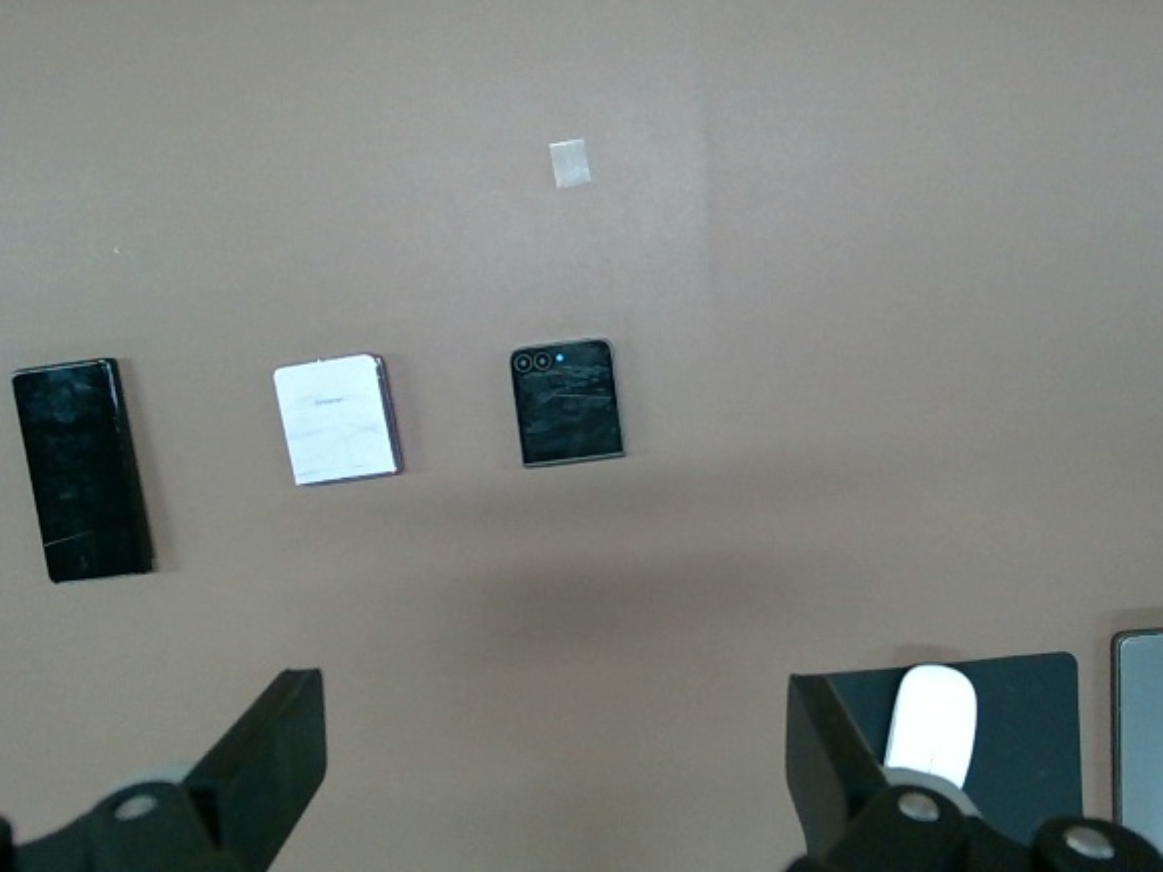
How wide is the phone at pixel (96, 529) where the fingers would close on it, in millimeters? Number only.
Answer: 77
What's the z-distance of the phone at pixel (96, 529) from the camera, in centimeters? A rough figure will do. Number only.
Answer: 56
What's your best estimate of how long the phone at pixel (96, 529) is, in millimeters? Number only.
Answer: 154
